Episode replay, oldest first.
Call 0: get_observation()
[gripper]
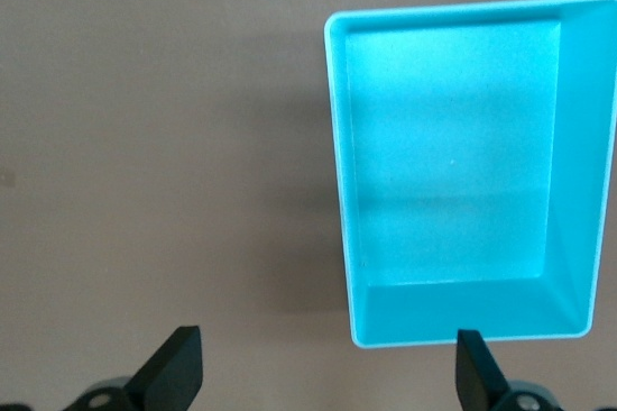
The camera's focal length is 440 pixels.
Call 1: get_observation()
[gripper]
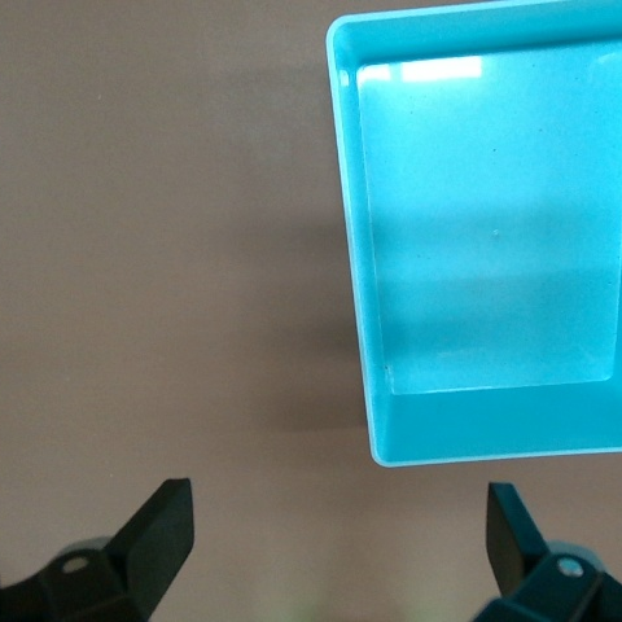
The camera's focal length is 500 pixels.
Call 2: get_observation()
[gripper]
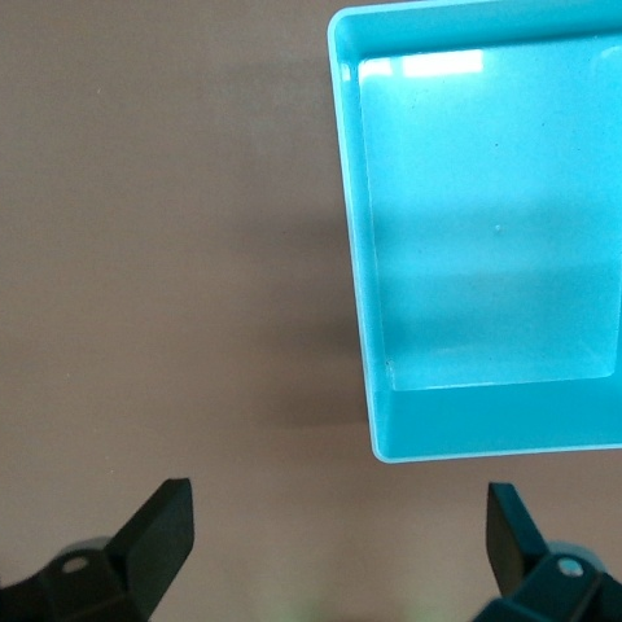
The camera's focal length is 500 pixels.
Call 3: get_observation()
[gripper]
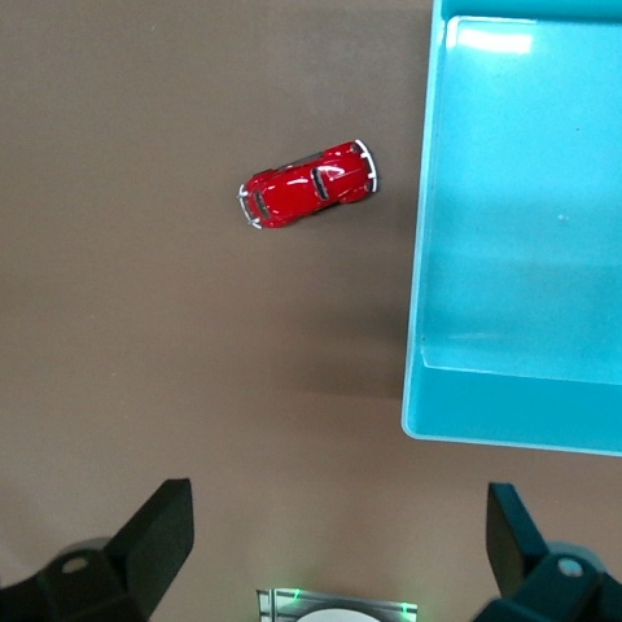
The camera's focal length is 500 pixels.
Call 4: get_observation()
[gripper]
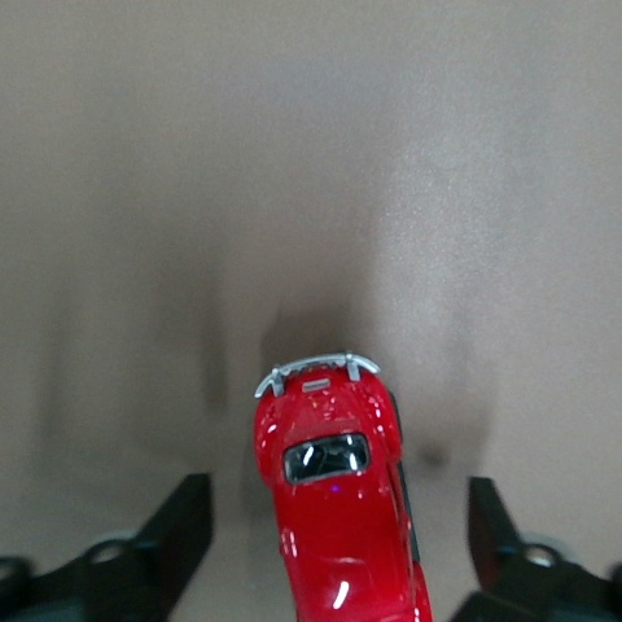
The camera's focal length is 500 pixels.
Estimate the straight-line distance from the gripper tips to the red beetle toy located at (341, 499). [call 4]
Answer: I'd put it at 28 millimetres.
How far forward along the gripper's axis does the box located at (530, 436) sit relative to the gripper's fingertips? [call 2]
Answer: 231 millimetres more.
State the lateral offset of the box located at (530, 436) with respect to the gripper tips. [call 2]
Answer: Should be 136 millimetres to the right.
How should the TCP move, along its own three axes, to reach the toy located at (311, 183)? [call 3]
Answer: Approximately 39 millimetres to the left, 134 millimetres up and 251 millimetres forward.
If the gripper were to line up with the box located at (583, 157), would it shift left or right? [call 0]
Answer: Confirmed: right.
